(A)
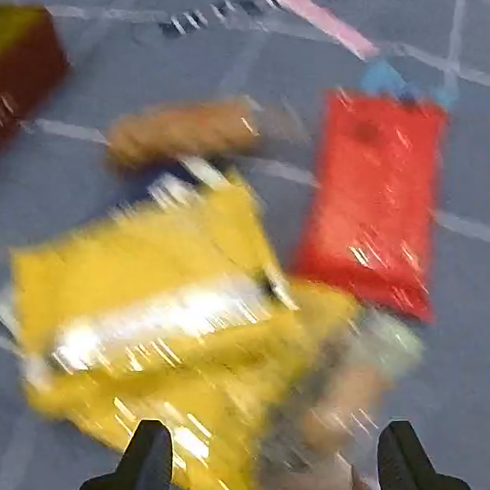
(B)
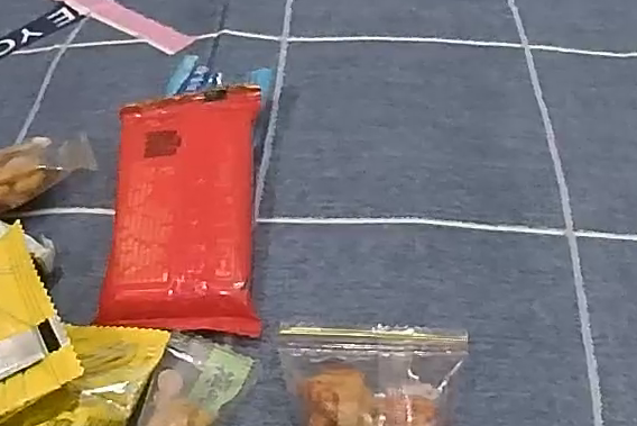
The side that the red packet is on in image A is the right.
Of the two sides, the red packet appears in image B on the left.
